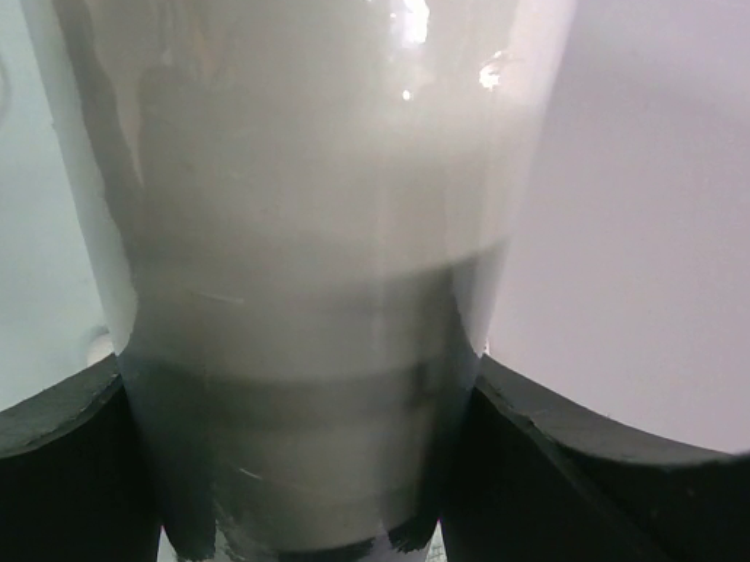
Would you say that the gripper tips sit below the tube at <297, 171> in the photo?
yes
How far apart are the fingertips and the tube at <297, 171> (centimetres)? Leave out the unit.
9
